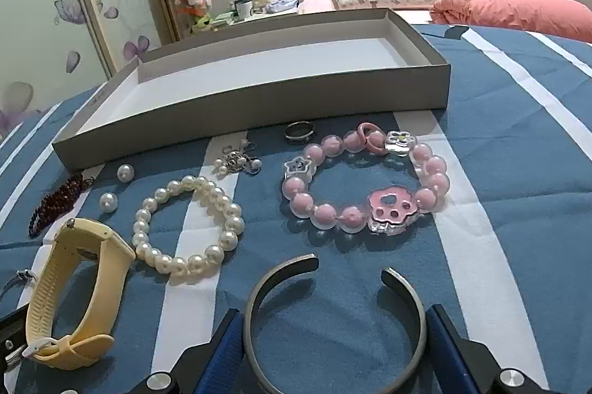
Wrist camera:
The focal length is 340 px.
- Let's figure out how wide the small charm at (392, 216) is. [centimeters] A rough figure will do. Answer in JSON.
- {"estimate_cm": 2}
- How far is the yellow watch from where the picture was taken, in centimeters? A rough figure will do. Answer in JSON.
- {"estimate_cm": 14}
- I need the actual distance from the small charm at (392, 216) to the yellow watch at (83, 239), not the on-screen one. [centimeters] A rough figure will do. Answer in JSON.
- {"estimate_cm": 16}
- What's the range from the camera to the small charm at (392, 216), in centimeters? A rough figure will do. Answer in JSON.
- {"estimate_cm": 15}
